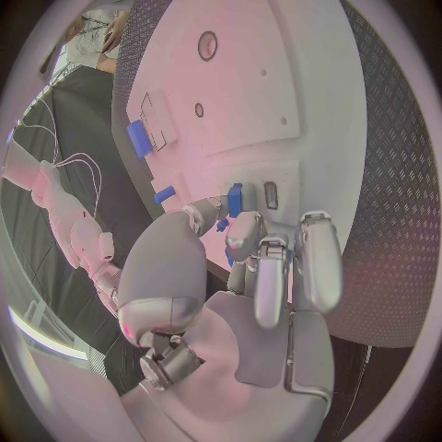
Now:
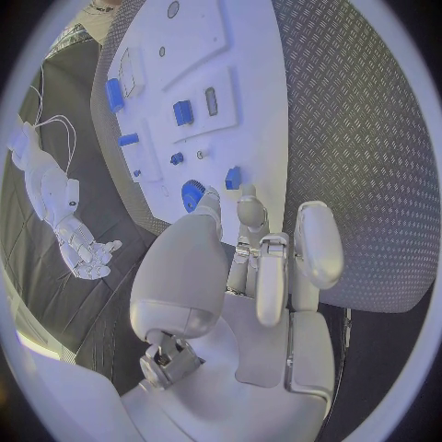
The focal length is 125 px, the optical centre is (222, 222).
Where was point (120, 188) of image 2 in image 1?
[151, 213]
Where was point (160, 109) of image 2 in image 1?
[201, 172]
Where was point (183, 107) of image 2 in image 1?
[238, 195]
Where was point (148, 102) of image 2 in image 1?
[184, 159]
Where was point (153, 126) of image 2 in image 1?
[192, 184]
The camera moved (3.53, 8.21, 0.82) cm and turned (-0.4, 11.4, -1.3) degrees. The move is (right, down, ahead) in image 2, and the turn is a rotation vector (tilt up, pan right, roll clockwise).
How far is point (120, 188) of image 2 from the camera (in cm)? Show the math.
Same point in image 1: (151, 213)
Lens distortion: too large to triangulate
Depth by eye ≈ 48.2 cm
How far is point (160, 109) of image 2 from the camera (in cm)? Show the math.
Same point in image 1: (201, 172)
Lens distortion: too large to triangulate
Depth by eye ≈ 14.8 cm
